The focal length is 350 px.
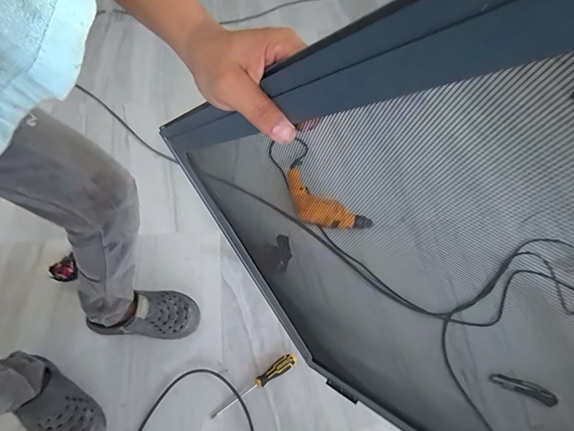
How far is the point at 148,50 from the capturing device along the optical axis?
4.284 feet

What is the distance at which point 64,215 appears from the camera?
21.18 inches

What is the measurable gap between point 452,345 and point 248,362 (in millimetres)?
538

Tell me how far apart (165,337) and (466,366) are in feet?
2.507

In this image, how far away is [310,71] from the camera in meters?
0.224

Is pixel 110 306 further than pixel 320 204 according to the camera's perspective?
No

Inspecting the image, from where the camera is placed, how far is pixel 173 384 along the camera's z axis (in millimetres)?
835

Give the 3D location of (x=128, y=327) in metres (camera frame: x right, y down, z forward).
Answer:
(-0.367, 0.259, 0.812)

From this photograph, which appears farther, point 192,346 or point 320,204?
point 320,204

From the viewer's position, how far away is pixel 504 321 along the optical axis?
0.998 meters

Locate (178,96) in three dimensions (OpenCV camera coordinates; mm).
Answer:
(-410, -447, 1333)

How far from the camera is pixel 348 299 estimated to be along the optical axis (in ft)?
3.273

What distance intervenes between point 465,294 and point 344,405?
477 millimetres

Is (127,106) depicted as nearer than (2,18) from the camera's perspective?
No

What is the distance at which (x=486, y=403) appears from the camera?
0.857m

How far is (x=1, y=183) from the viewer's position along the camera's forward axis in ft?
1.540

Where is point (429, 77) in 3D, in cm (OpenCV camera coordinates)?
(6.6, -6.5, 16.7)

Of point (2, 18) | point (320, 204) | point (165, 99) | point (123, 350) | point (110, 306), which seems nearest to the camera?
point (2, 18)

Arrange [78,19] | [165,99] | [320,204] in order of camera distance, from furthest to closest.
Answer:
1. [165,99]
2. [320,204]
3. [78,19]

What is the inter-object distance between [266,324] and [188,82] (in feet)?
3.000

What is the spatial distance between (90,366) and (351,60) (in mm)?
918

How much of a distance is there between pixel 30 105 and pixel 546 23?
0.330 metres

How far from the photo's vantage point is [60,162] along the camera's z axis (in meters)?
0.496
